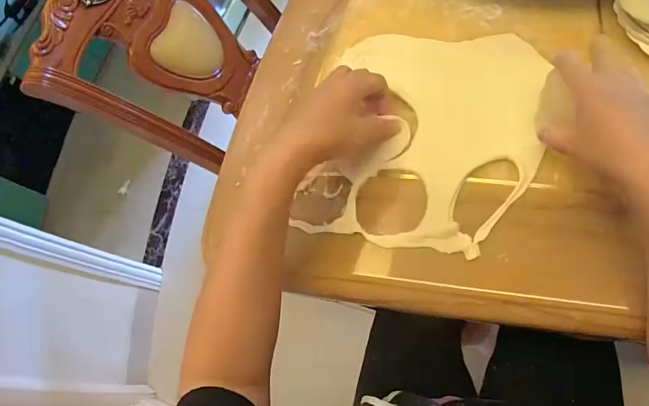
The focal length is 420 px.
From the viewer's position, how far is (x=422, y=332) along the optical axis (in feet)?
2.104

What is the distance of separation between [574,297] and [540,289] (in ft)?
0.103

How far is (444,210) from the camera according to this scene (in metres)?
0.364

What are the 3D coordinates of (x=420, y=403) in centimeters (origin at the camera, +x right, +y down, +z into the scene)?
(7.4, 16.1, 30.4)

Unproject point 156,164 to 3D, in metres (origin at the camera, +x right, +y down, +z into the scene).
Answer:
(-0.800, -0.201, 1.876)

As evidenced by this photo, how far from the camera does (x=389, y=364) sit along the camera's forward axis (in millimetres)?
623

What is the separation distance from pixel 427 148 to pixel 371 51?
159 mm

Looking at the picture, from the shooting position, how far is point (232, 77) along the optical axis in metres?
0.858

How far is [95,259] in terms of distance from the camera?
1.244 m

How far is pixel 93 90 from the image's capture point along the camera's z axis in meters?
0.603

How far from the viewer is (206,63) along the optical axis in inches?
31.94

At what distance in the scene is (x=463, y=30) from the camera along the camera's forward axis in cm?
43.5

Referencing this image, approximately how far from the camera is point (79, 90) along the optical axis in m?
0.592

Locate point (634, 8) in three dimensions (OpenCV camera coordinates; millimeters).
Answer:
(291, -216, 305)

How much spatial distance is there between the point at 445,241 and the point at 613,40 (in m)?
0.283
